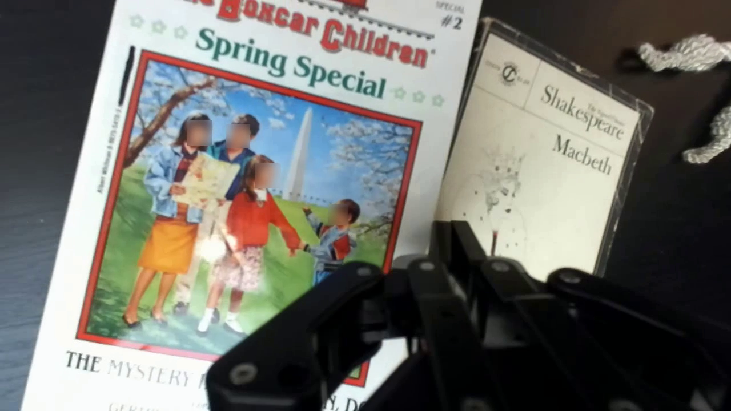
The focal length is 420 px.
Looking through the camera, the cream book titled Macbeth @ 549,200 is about 8.0 inches away.
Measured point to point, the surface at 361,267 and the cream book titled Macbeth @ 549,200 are 4.8 inches apart.
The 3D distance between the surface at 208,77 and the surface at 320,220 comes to 2.8 inches.
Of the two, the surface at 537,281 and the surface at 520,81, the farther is the surface at 520,81.
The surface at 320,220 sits 6.9 inches from the camera.
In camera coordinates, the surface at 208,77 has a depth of 6.3 inches.
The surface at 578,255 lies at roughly 8.3 inches from the camera.
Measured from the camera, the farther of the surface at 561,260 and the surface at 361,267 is the surface at 561,260.
